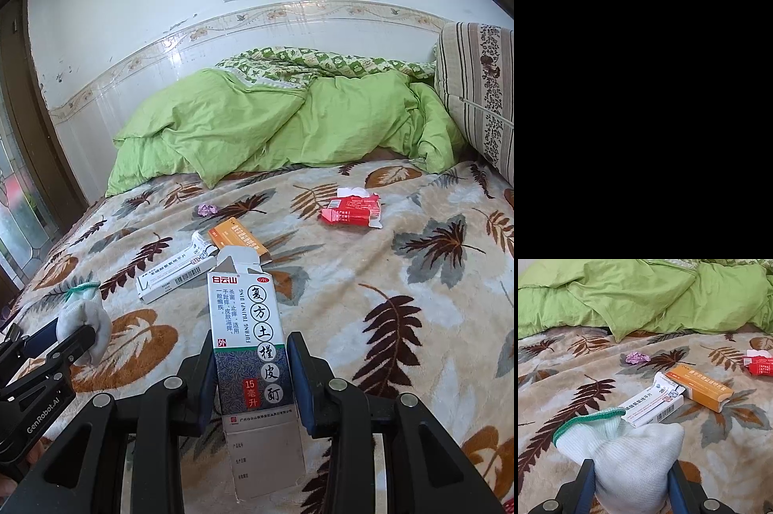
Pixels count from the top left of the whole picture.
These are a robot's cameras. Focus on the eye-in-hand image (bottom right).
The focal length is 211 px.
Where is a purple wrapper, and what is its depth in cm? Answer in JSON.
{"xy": [637, 358], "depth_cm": 40.2}
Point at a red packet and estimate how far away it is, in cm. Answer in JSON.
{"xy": [763, 365], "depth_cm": 32.5}
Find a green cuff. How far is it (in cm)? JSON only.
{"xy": [591, 416], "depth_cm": 14.7}
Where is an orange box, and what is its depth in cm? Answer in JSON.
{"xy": [701, 388], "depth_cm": 28.5}
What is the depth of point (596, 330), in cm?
56.2
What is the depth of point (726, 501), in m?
0.165
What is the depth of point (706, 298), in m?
0.552
